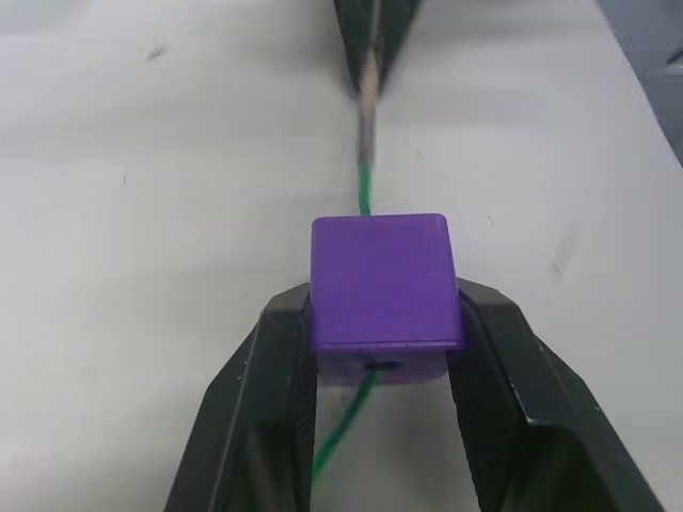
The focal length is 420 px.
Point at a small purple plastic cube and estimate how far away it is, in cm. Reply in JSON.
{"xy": [382, 283], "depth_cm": 8.1}
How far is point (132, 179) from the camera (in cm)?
13.0
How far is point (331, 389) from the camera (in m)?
0.097
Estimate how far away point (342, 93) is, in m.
0.138
